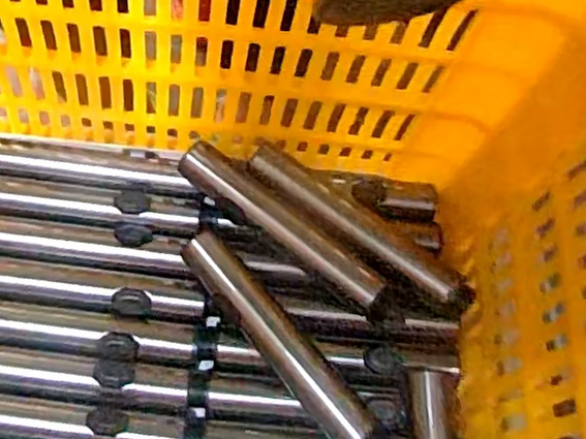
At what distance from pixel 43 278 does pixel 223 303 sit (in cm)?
11.1

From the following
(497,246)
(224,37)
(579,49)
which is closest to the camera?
(579,49)

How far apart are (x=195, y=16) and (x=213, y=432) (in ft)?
0.73

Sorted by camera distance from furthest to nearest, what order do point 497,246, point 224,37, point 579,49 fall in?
point 497,246 → point 224,37 → point 579,49

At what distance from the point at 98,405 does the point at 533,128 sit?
0.27m

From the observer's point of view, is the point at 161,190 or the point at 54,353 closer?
the point at 54,353

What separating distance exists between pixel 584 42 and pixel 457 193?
146 mm

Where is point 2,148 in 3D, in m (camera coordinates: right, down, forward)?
(-0.189, -0.046, 0.438)

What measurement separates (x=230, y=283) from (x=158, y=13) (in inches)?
6.09

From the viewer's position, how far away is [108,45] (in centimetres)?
37.5

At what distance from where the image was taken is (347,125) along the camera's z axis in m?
0.44

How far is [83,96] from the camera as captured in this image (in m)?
0.42

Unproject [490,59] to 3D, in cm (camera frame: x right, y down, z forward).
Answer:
(9.8, -8.1, 37.0)

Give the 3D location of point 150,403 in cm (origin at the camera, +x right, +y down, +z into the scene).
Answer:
(-8.0, 10.3, 39.4)

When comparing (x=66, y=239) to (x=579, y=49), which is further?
(x=66, y=239)

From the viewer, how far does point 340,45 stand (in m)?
0.37

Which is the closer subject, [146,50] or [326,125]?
[146,50]

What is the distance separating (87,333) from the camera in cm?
40.2

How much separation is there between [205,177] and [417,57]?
0.14 metres

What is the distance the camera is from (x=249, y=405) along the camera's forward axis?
39.7 centimetres

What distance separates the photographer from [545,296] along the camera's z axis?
36.0cm

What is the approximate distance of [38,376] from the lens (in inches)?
15.39

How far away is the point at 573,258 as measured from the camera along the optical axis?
33.8cm
